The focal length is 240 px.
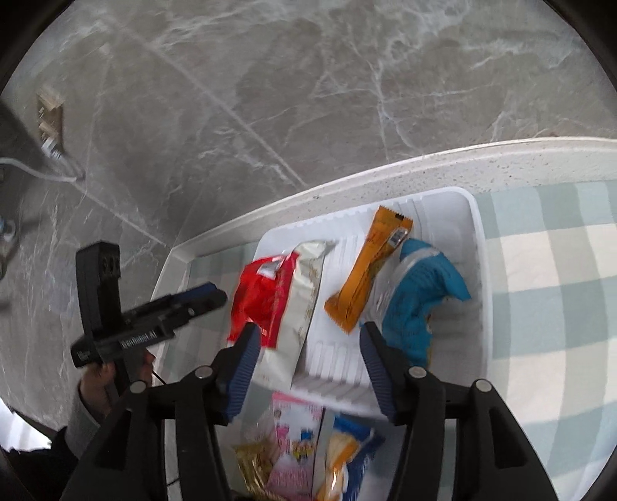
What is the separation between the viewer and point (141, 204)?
371 millimetres

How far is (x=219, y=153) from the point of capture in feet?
0.775

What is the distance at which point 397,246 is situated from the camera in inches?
7.98

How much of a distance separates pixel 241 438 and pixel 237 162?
1.082 ft

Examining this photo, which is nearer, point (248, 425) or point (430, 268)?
point (430, 268)

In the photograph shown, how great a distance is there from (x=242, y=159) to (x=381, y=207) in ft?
0.530

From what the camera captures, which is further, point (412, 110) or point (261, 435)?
point (261, 435)

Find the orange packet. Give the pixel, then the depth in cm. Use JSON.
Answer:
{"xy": [366, 273], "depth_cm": 20.3}

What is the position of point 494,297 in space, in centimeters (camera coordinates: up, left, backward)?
(-2.4, -14.9, -14.9)

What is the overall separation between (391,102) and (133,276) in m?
0.608

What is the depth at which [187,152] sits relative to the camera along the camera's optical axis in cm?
23.8

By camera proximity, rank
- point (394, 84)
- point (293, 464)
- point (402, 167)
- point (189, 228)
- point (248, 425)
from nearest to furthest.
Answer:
1. point (394, 84)
2. point (293, 464)
3. point (402, 167)
4. point (248, 425)
5. point (189, 228)

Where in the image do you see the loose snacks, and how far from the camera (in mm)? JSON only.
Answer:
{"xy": [305, 443], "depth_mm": 170}

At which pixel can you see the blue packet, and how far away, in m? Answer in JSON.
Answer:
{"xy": [417, 300], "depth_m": 0.149}

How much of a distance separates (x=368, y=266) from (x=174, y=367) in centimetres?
42.2

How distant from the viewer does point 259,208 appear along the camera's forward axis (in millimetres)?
324

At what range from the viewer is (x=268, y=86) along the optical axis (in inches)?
6.09

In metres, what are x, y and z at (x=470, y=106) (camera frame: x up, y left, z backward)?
(0.129, -0.128, -0.123)

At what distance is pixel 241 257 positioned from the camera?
39.0cm

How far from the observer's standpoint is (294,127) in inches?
7.59
